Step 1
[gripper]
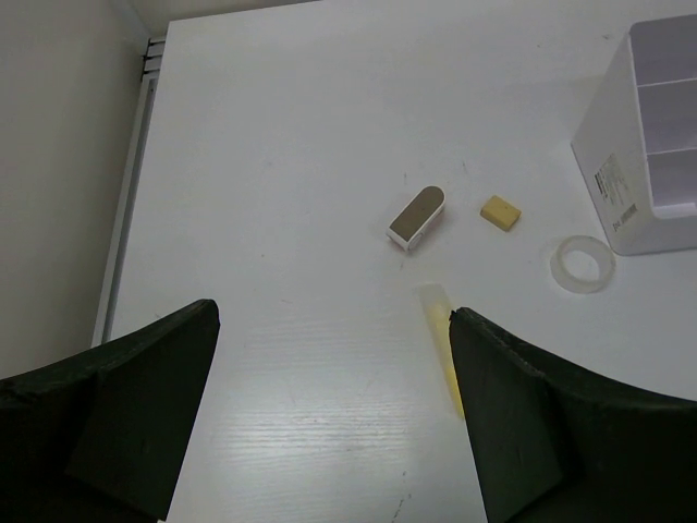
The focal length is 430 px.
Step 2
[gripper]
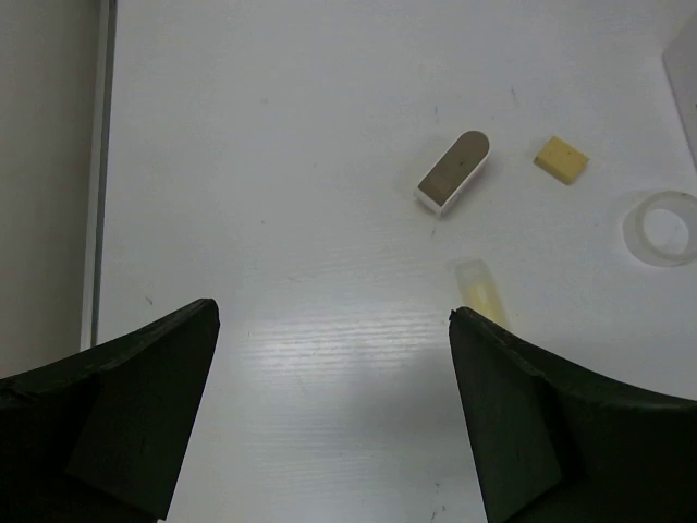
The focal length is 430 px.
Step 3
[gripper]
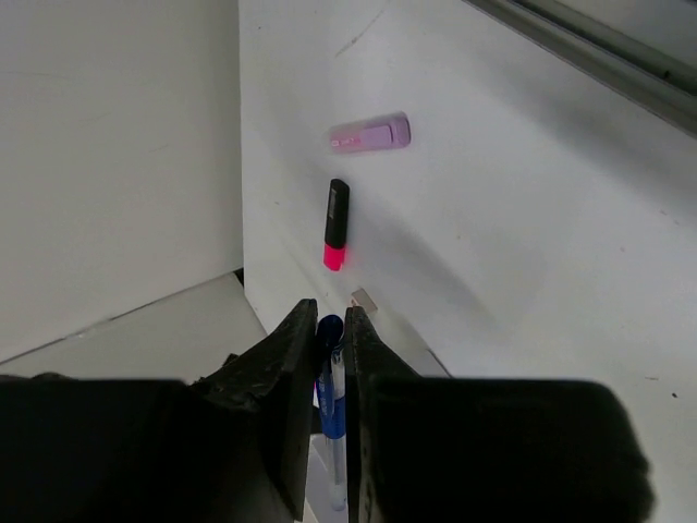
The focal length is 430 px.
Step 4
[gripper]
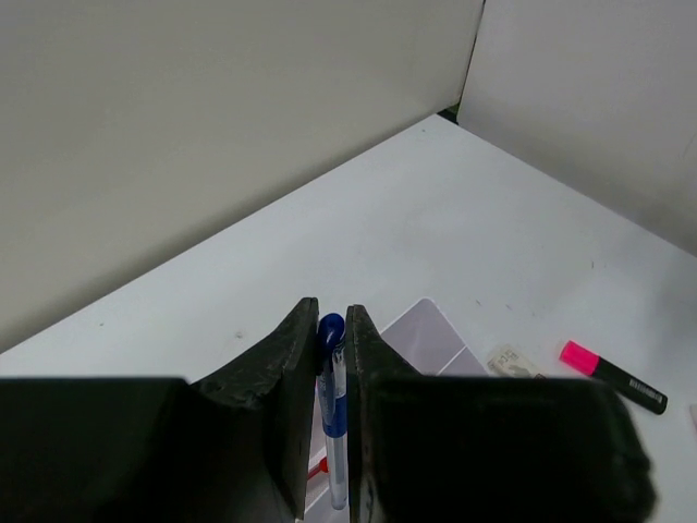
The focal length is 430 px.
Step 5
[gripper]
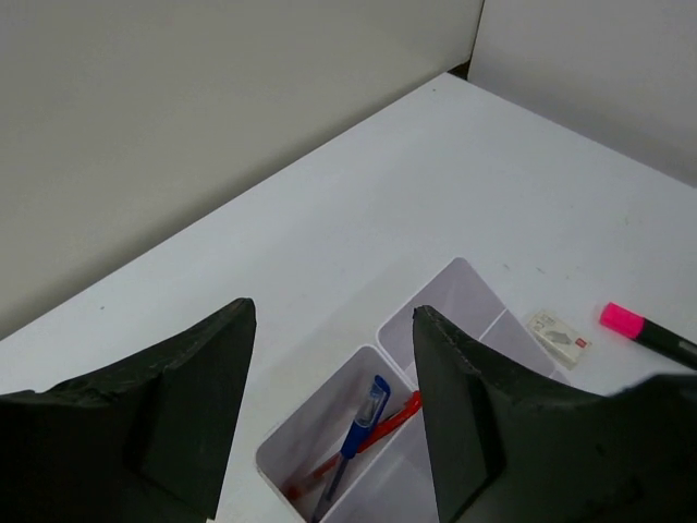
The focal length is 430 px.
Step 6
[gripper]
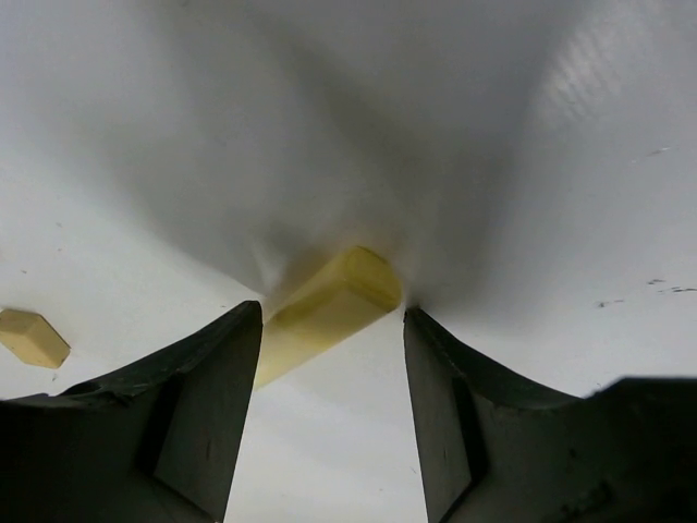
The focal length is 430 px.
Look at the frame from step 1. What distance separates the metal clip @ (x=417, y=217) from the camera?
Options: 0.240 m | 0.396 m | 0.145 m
0.396 m

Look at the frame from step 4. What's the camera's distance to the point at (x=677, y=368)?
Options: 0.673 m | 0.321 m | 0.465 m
0.465 m

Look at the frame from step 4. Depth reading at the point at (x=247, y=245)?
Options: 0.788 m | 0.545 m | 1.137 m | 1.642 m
0.545 m

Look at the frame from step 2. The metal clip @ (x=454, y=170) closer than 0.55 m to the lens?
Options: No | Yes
Yes

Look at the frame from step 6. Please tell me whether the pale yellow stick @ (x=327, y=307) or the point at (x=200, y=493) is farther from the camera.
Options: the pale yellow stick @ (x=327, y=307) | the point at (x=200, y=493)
the pale yellow stick @ (x=327, y=307)

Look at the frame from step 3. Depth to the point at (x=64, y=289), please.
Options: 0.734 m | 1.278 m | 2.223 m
0.734 m

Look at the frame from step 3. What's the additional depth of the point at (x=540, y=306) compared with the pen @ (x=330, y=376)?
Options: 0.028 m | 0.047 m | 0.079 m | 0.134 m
0.134 m

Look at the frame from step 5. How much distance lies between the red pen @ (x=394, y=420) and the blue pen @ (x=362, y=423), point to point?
0.020 m.

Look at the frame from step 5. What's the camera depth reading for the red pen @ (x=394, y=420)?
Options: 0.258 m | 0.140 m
0.258 m

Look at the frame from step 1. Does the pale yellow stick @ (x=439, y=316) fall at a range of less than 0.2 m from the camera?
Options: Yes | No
No

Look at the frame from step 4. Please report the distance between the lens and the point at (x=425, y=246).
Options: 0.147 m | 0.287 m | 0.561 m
0.561 m

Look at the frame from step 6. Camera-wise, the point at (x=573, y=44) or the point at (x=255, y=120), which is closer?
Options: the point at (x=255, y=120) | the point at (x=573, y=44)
the point at (x=573, y=44)

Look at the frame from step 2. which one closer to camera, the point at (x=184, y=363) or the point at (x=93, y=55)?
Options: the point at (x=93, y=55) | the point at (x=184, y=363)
the point at (x=184, y=363)

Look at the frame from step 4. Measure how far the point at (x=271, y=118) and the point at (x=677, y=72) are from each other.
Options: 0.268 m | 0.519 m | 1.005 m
0.519 m

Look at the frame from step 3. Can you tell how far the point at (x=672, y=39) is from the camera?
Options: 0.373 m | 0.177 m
0.177 m

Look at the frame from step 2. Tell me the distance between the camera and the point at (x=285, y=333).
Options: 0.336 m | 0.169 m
0.336 m

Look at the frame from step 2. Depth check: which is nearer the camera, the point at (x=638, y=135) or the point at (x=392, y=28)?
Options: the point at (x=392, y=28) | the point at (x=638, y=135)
the point at (x=638, y=135)

